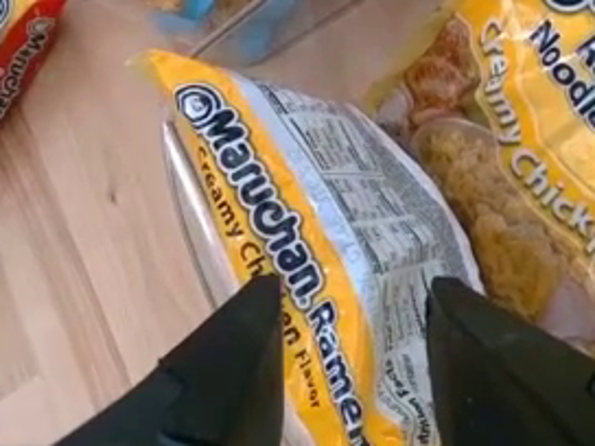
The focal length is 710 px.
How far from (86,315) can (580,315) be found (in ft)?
0.759

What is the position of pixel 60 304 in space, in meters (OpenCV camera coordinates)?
(-0.118, 0.040, 0.355)

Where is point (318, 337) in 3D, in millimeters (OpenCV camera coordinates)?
(5, 28, 179)

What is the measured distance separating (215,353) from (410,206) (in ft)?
0.461

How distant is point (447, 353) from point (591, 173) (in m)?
0.127

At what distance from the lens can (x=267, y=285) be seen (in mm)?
103

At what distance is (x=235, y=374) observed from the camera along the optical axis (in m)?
0.074

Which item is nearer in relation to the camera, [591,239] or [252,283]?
[252,283]

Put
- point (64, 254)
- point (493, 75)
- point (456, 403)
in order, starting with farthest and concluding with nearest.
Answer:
point (64, 254) > point (493, 75) > point (456, 403)

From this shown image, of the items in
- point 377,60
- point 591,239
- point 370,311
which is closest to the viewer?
point 370,311

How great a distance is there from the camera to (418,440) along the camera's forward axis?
0.563ft

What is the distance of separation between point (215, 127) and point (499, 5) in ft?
0.327

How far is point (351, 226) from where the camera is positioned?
7.26 inches

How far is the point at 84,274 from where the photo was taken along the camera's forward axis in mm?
352

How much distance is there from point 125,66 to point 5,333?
0.150 metres

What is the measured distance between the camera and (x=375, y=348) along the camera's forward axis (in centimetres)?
17.6

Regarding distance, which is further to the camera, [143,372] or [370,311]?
[143,372]

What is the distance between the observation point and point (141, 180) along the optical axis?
346 millimetres

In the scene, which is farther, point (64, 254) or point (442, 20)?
point (64, 254)

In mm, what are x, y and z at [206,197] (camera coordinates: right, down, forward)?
(-25, -7, 196)

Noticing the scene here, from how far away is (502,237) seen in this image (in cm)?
23.0

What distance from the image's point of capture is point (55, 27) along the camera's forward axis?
0.384m

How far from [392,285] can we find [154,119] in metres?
0.200
